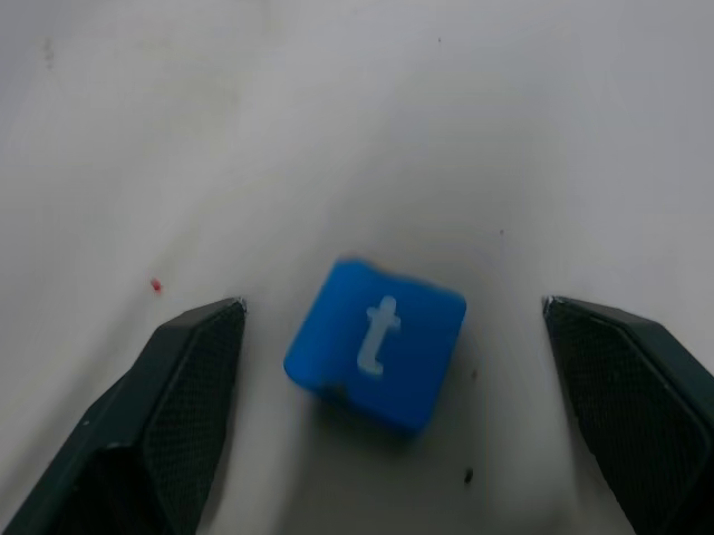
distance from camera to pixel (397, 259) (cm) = 10.9
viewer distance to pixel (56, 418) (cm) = 9.1
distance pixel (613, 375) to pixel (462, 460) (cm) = 3.2
